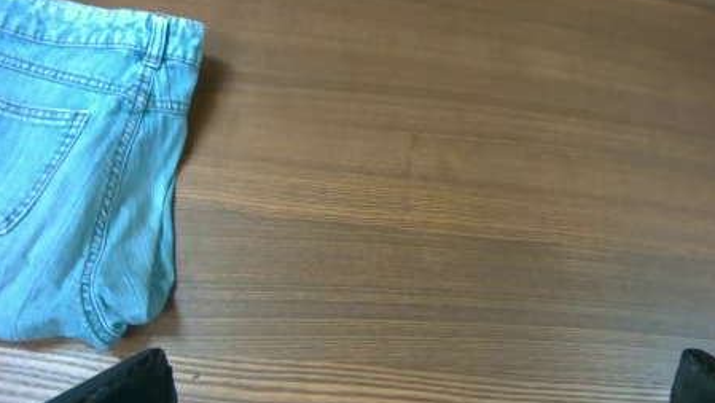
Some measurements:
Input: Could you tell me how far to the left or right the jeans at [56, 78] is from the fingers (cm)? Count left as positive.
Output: 30
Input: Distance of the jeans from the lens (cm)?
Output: 41
